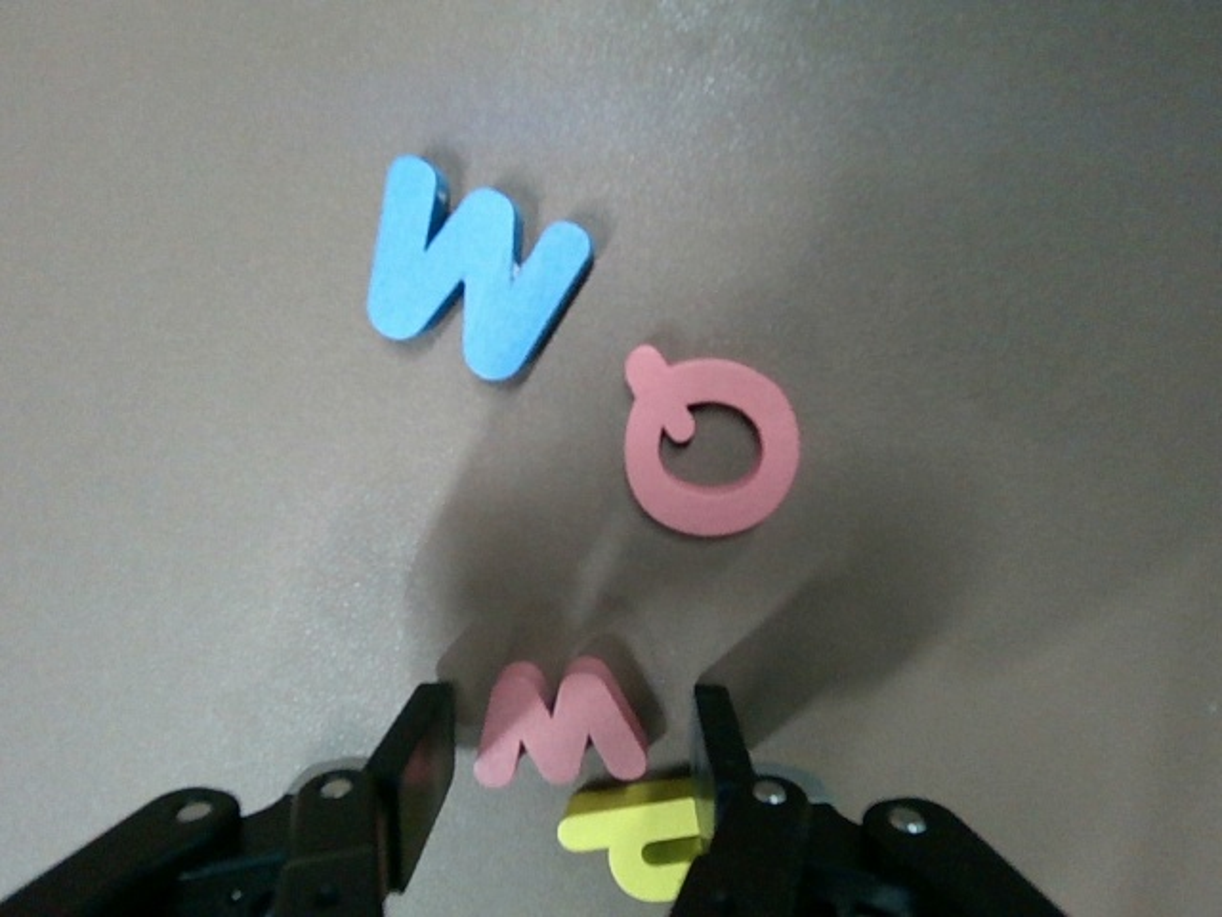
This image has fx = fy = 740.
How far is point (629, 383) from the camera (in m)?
0.134
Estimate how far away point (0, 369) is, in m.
0.151
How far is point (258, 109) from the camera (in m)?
0.137
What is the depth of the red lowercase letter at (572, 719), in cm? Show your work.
True size ≈ 3.2 cm
Endpoints: (482, 727), (634, 715)
Apparent size = √((634 - 482)² + (727 - 715)²) = 152 px
Depth = focal length · true size / apparent size = 740 · 3.2 / 152 = 15.6 cm
